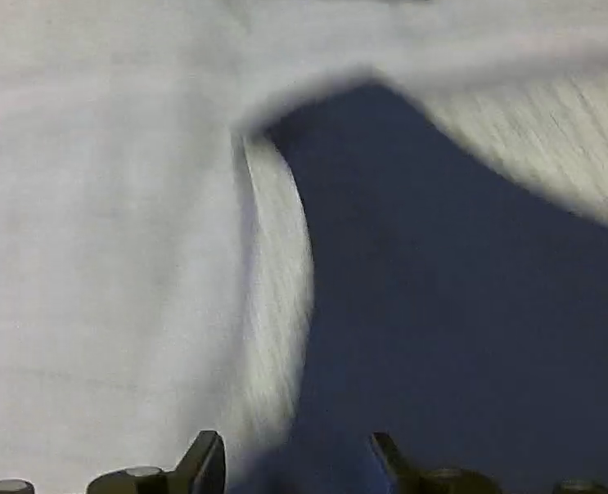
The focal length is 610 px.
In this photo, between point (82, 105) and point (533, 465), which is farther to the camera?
point (82, 105)

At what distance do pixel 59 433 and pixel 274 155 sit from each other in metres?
0.150

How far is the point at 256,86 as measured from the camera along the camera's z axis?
0.307 meters

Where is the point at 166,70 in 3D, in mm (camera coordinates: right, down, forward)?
(-79, -103, 336)

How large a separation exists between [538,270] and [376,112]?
0.106m

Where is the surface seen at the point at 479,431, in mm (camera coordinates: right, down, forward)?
(55, 56, 177)

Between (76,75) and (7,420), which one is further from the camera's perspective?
(76,75)

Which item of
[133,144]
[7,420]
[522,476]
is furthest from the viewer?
[133,144]

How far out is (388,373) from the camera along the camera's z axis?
0.197 metres

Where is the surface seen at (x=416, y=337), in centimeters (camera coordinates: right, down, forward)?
(3.8, 3.0, 20.2)

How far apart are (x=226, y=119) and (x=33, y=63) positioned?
17.3 cm

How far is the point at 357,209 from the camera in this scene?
239 millimetres

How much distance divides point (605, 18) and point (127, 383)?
0.288m

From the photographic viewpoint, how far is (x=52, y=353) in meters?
0.240

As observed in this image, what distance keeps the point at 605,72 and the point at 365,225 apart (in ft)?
0.458

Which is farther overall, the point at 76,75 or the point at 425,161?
the point at 76,75

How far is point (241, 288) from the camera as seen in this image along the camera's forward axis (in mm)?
237

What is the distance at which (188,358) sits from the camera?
0.225 m

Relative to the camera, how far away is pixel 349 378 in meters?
0.200

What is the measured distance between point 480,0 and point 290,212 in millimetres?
168

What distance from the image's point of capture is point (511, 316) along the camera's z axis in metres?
0.196

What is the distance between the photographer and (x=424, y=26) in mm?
303

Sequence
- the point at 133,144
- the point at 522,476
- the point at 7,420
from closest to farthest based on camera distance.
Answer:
the point at 522,476
the point at 7,420
the point at 133,144
